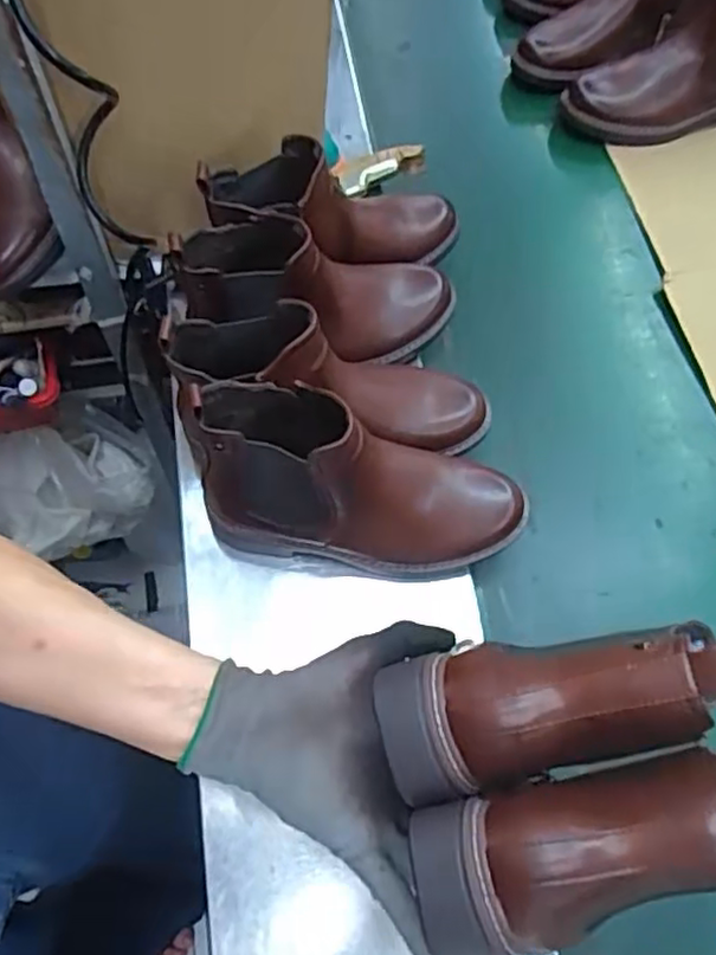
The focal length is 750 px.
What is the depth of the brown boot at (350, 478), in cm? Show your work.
Opposite edges: (193, 457), (525, 513)
True size ≈ 25.1 cm
Apparent size = √((525 - 193)² + (513 - 457)²) = 337 px
Depth = focal length · true size / apparent size = 750 · 25.1 / 337 = 55.9 cm
